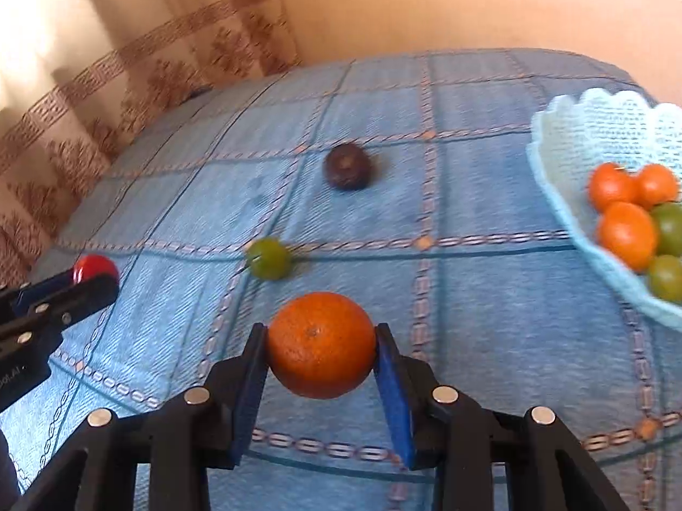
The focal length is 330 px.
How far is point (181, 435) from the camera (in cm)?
6.0
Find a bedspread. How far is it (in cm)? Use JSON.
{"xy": [483, 284], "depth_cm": 17.2}
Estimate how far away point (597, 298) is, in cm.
13.6
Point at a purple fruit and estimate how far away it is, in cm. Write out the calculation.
Position in the image: (347, 166)
Edges: (323, 166), (371, 166)
Size in the image = 371 − 323 = 48 px
True size ≈ 3.8 cm
Depth = focal length × true size ÷ size in the image = 330 × 3.8 ÷ 48 = 26.1 cm
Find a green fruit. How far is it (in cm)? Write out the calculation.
Position in the image: (268, 258)
Edges: (245, 261), (293, 256)
Size in the image = √((293 − 245)² + (261 − 256)²) = 48 px
True size ≈ 3.2 cm
Depth = focal length × true size ÷ size in the image = 330 × 3.2 ÷ 48 = 22.0 cm
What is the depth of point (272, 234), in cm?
25.1
